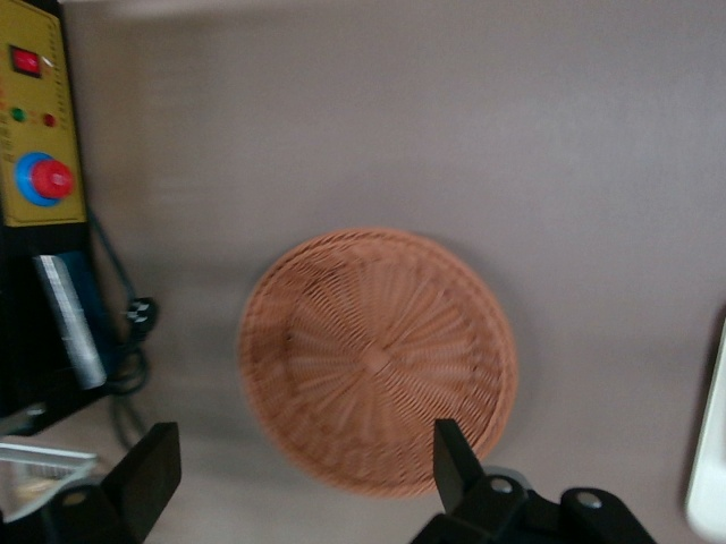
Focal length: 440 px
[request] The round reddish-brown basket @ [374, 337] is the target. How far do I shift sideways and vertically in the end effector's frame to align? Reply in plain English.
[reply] Aligning the claw with the round reddish-brown basket @ [374, 337] in the gripper's frame takes 0.024 meters right and 0.067 meters down.
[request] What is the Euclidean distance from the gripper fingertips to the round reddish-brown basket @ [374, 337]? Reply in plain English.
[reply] The straight-line distance between the gripper tips and the round reddish-brown basket @ [374, 337] is 0.327 meters.
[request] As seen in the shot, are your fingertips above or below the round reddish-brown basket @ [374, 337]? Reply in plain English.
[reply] The fingertips appear below the round reddish-brown basket @ [374, 337] in the shot.
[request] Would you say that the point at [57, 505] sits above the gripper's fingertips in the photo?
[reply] No.
